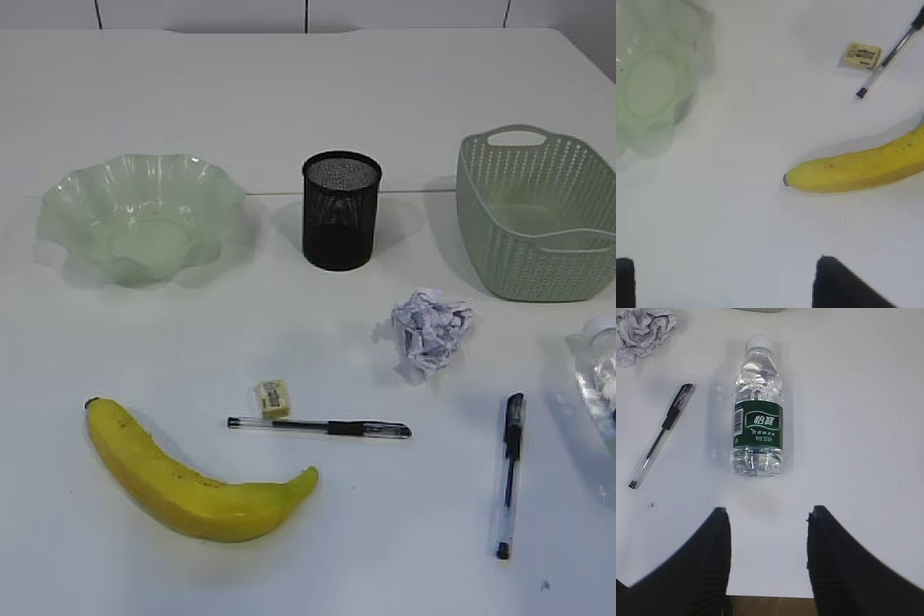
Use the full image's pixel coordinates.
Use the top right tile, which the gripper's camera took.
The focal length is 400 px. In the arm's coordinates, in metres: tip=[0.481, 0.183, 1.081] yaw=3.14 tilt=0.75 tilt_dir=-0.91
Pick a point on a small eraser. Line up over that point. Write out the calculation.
Small eraser: pixel (861, 55)
Spot straight below the gripper: (881, 271)
Offset right in the picture: about -0.001 m
Offset up in the picture: about 0.216 m
Picture right, in the arm's axes = (cos(yaw), sin(yaw)) = (cos(3.14), sin(3.14)) = (-1.000, 0.002)
Picture up, in the arm's axes = (-sin(yaw), cos(yaw)) = (-0.002, -1.000)
Move = offset right * picture right + offset up * picture up = -0.001 * (-1.000, 0.002) + 0.216 * (-0.002, -1.000) = (0.001, -0.216) m
Target = tip + move = (0.481, 0.183) + (0.001, -0.216) = (0.482, -0.033) m
Distance to move = sqrt(0.001^2 + (-0.216)^2) = 0.216 m
Already lined up (within 0.02 m)? 0.216 >= 0.02, so no
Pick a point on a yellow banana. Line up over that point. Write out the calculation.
Yellow banana: pixel (886, 151)
Spot straight below the gripper: (881, 271)
Offset right in the picture: about 0.018 m
Offset up in the picture: about 0.107 m
Picture right, in the arm's axes = (cos(yaw), sin(yaw)) = (cos(3.14), sin(3.14)) = (-1.000, 0.002)
Picture up, in the arm's axes = (-sin(yaw), cos(yaw)) = (-0.002, -1.000)
Move = offset right * picture right + offset up * picture up = 0.018 * (-1.000, 0.002) + 0.107 * (-0.002, -1.000) = (-0.018, -0.107) m
Target = tip + move = (0.481, 0.183) + (-0.018, -0.107) = (0.463, 0.076) m
Distance to move = sqrt((-0.018)^2 + (-0.107)^2) = 0.109 m
Already lined up (within 0.02 m)? 0.109 >= 0.02, so no
